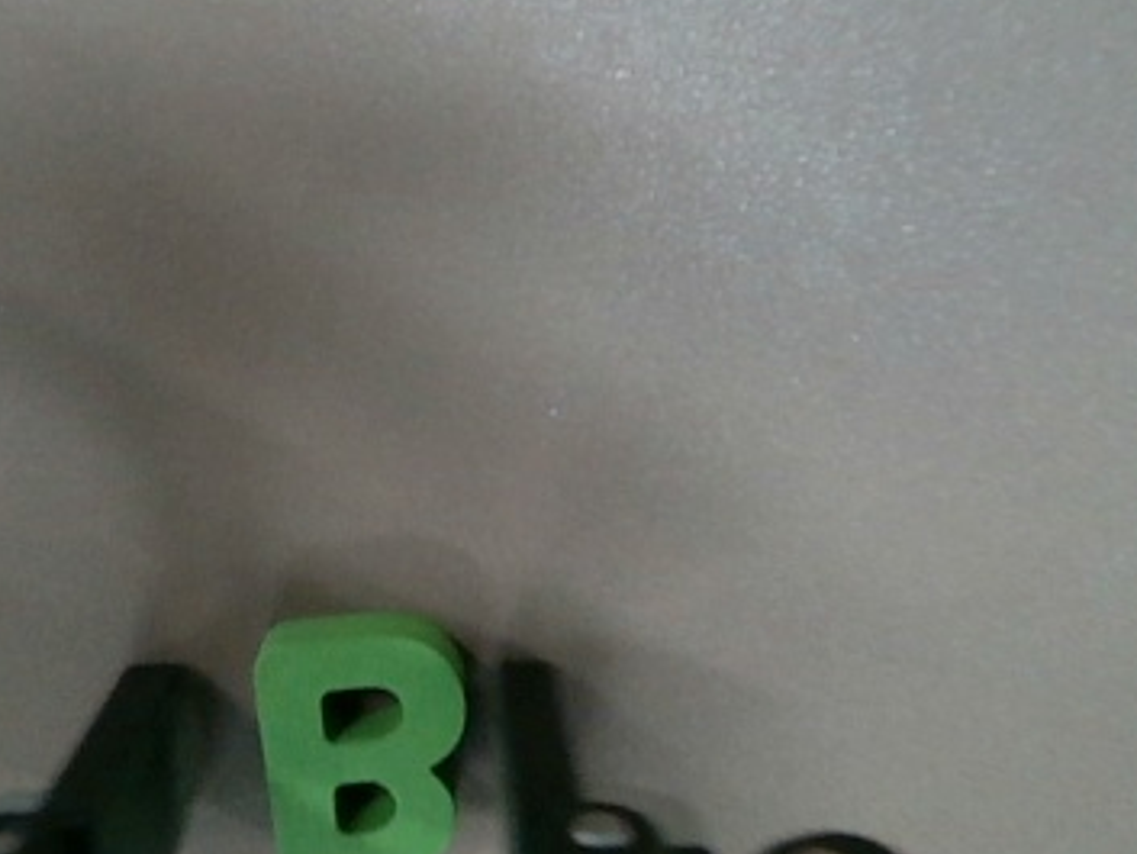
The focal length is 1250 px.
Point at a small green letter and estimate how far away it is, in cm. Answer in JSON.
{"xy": [359, 691], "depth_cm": 15.1}
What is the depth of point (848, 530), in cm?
15.1
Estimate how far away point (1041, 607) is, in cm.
15.2
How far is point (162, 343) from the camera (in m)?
0.15
